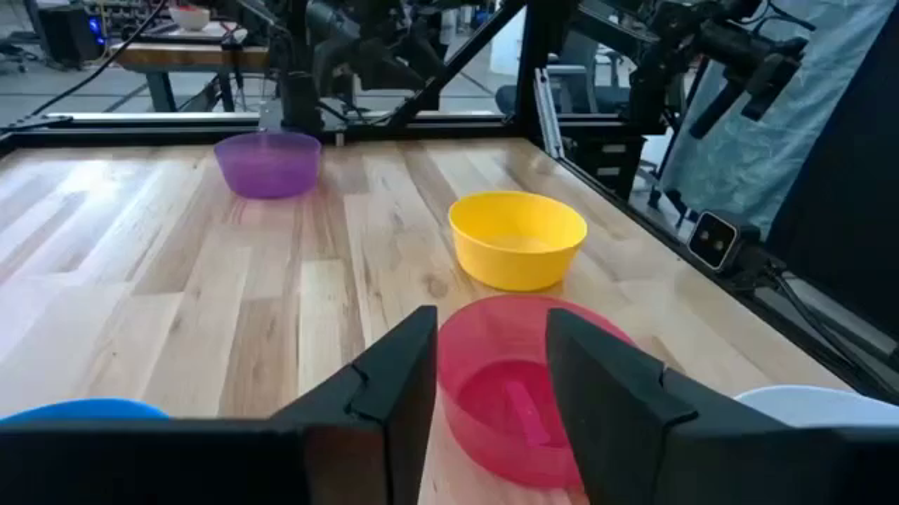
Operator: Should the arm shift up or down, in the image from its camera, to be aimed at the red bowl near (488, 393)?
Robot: down
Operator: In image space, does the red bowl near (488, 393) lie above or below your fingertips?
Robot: below
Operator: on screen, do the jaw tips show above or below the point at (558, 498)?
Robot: above
